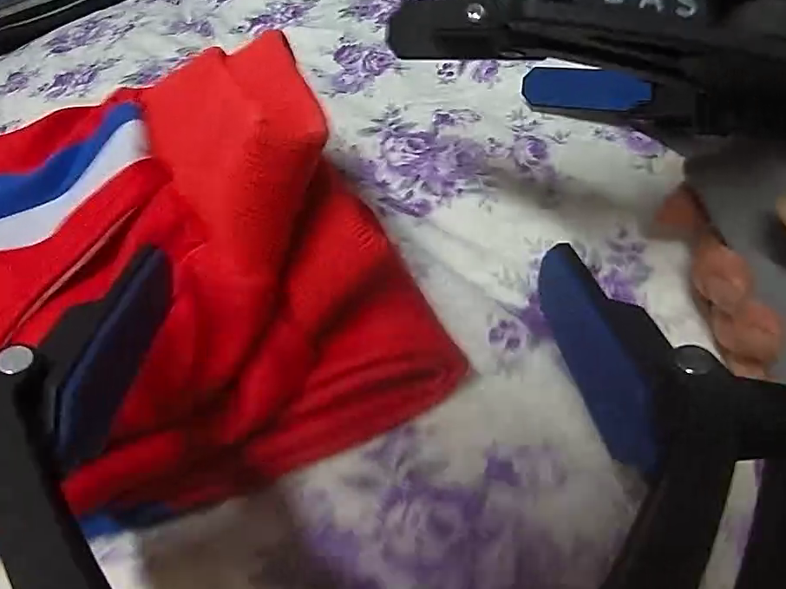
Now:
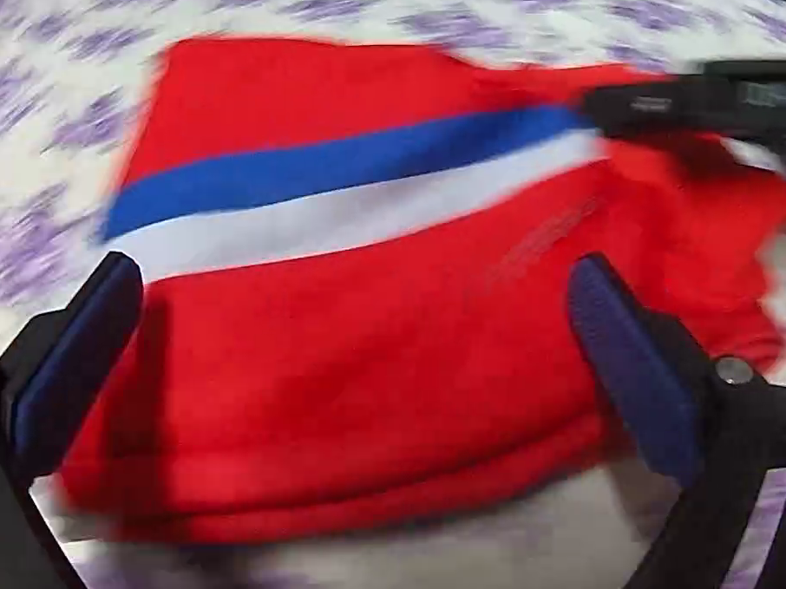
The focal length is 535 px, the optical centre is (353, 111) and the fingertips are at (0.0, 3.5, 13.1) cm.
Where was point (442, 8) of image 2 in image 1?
[174, 54]
